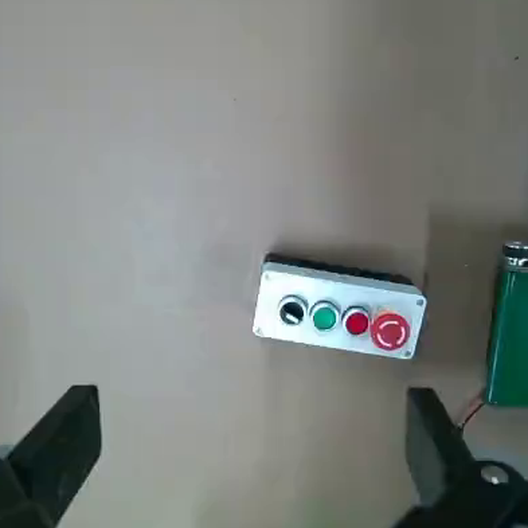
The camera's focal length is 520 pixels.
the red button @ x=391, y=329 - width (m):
0.037
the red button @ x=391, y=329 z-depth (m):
0.515
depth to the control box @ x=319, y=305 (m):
0.524
